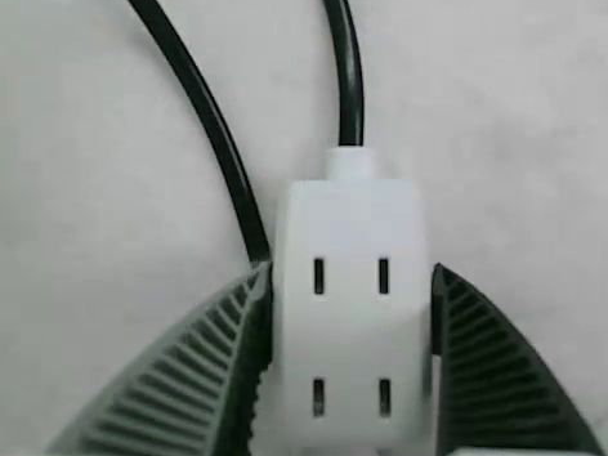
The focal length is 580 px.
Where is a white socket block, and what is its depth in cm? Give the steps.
Location: (349, 321)
Edges: (352, 147), (352, 445)
Size in the image = 445 − 147 = 298 px
True size ≈ 5.6 cm
Depth = focal length × true size ÷ size in the image = 580 × 5.6 ÷ 298 = 10.9 cm
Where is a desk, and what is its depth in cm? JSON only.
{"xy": [588, 63], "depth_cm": 12.3}
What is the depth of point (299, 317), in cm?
10.9
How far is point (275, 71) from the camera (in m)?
0.129
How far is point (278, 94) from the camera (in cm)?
12.9
